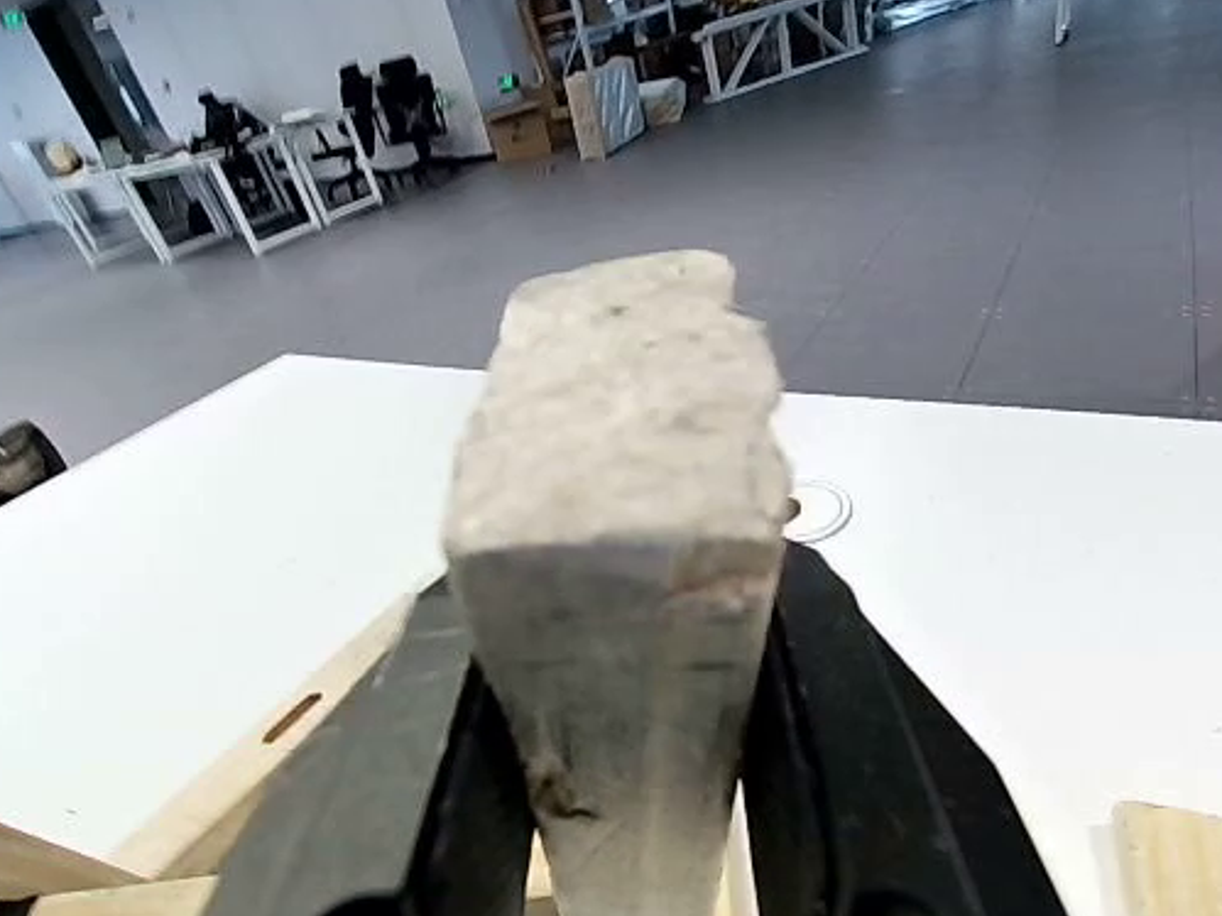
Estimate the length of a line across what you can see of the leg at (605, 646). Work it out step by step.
Physical size ≈ 2.5 cm
Edges: (465, 620), (754, 674)
Apparent size = √((754 − 465)² + (674 − 620)²) = 294 px
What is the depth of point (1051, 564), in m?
0.307
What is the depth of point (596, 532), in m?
0.057
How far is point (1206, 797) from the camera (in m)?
0.222
